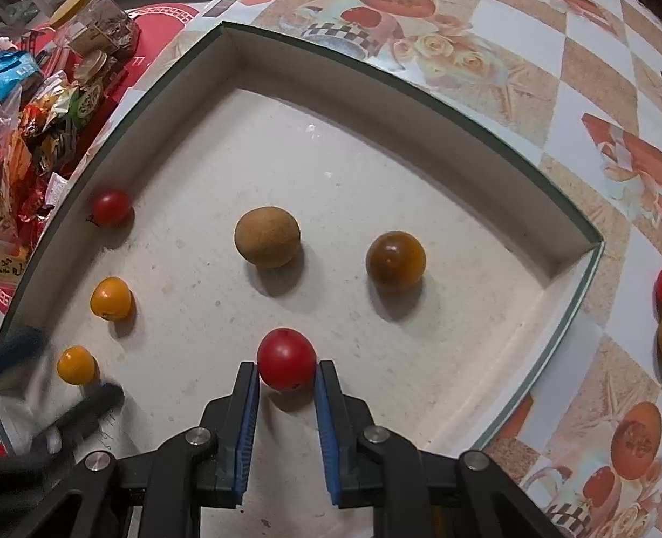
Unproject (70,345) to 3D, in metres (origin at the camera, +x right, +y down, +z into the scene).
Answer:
(-0.151, 0.044, 0.147)

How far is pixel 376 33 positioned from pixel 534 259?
153mm

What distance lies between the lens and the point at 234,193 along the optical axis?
15.0cm

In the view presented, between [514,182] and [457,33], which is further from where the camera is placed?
[457,33]

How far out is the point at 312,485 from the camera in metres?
0.12

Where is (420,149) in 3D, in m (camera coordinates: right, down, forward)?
(0.041, -0.054, 0.140)

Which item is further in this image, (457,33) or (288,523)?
(457,33)

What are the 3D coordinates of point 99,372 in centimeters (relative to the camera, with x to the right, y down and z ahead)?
(-12.3, 5.5, 14.0)

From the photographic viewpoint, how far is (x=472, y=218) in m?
0.13

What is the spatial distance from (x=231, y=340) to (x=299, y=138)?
0.10m

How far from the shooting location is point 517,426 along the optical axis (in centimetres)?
11.6

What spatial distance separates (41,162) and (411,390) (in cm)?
60.5

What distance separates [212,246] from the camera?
14.5cm

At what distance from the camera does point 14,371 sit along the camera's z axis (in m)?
0.14

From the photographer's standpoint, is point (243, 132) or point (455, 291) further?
point (243, 132)

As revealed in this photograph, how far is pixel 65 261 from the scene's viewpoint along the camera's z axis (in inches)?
5.85

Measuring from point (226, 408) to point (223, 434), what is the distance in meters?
0.01

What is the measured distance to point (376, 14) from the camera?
16.6 centimetres

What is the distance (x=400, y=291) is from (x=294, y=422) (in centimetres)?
6.8

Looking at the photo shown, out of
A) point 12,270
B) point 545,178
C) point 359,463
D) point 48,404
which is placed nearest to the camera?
point 359,463

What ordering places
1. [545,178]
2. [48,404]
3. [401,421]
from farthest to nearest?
[48,404], [401,421], [545,178]

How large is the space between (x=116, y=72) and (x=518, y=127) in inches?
25.12

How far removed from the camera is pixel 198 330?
137mm
